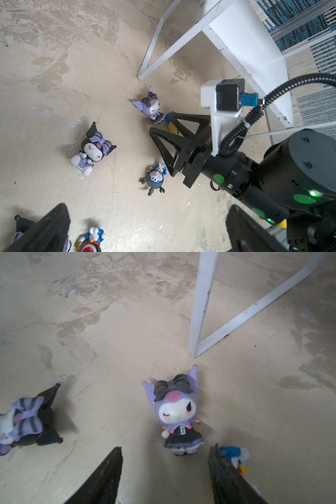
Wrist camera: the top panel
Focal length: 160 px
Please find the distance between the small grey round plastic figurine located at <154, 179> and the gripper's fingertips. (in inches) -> approximately 7.0 inches
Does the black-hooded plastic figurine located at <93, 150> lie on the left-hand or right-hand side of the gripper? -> left
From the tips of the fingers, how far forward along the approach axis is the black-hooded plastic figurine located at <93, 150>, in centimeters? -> approximately 11.7 centimeters
